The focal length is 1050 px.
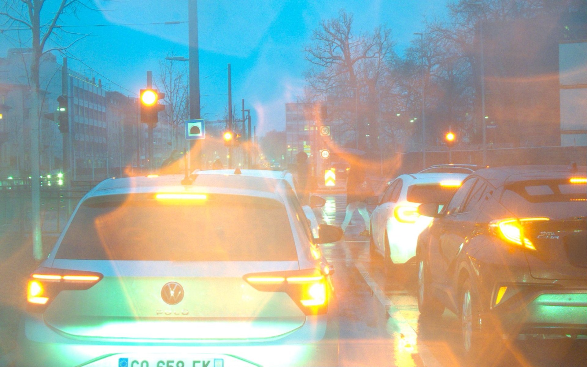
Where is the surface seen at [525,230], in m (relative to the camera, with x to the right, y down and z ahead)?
(1.67, 0.36, 7.48)

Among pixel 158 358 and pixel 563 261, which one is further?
pixel 563 261

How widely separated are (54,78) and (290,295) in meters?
10.2

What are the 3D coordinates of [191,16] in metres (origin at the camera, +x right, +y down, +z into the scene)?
(-2.99, -4.86, 31.43)

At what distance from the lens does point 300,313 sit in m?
5.21

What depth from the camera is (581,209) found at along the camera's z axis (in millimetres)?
7318

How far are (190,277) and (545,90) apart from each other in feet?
10.9

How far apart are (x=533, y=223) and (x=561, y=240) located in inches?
8.9

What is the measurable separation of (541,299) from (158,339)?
3.23 meters

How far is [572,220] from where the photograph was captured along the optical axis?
736 centimetres

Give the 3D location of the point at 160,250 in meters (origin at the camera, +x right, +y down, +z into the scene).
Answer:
(-0.65, 0.34, 5.17)

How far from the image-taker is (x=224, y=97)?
31.8m

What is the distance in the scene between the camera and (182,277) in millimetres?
5167

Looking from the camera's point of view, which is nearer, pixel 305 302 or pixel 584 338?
pixel 305 302

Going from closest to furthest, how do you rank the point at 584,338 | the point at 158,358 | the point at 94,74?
the point at 158,358 → the point at 584,338 → the point at 94,74

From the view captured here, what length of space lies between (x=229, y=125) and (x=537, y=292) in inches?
982

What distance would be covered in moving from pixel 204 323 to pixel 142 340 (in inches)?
12.4

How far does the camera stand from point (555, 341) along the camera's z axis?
7.29m

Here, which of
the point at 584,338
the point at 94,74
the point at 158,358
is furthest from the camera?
the point at 94,74

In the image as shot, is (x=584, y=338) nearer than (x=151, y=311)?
No

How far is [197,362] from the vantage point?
5.08m

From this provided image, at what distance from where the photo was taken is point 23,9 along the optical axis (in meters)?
14.3

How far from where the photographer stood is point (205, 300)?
5135 millimetres
